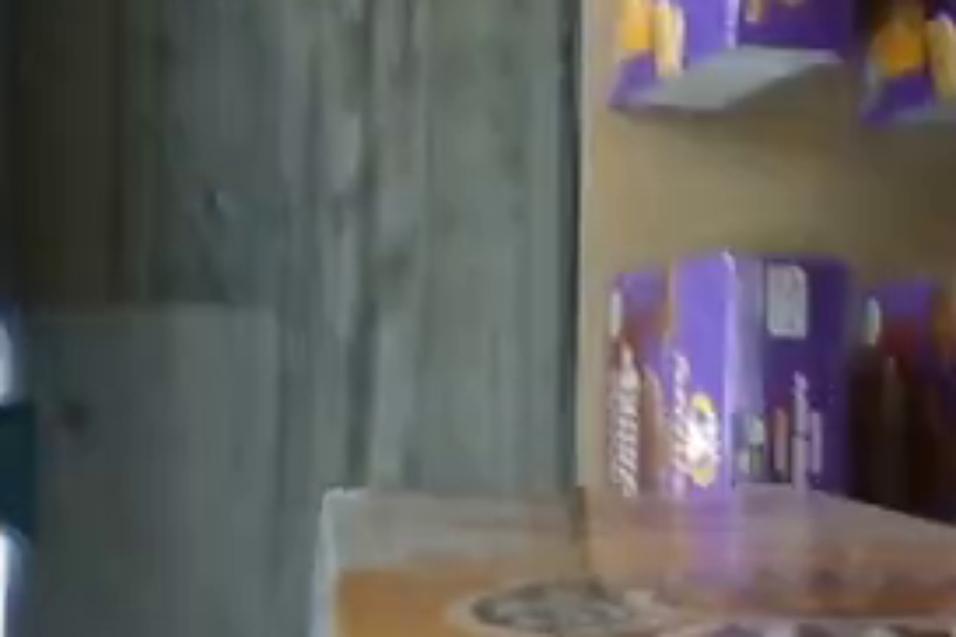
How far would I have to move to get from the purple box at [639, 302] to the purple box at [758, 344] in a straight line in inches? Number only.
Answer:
5.5
